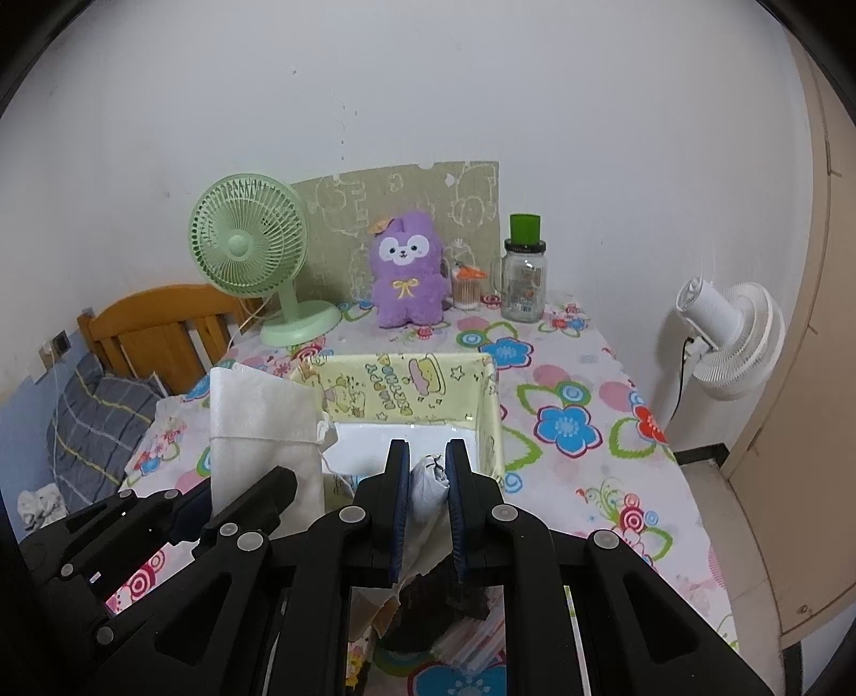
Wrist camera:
(1) So which is further, the green cap or the purple plush toy?
a: the green cap b: the purple plush toy
Solution: b
(2) Compared to 6 cm, is the purple plush toy wider?
a: Yes b: No
Solution: a
(3) From the purple plush toy located at column 408, row 290, how far is the green cap located at column 524, row 223?
a: 40.8 cm b: 23.0 cm
Solution: b
(4) What's the camera's distance to the green desk fan?
a: 64.0 cm b: 41.6 cm
Solution: b
